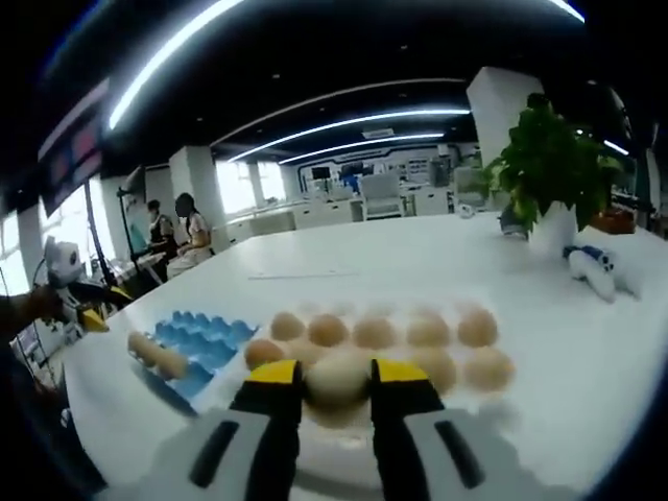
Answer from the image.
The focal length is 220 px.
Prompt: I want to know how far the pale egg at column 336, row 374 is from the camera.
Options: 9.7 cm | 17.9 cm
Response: 9.7 cm

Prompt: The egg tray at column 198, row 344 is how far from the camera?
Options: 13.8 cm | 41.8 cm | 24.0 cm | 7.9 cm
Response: 24.0 cm

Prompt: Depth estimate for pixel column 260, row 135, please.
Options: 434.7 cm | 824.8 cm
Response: 434.7 cm

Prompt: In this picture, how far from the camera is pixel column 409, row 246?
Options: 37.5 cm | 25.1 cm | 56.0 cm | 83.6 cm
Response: 56.0 cm

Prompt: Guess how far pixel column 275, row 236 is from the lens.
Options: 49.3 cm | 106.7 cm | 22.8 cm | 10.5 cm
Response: 106.7 cm

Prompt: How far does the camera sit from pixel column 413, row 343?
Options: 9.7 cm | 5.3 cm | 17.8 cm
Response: 17.8 cm

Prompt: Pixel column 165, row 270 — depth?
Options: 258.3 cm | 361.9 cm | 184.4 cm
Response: 184.4 cm

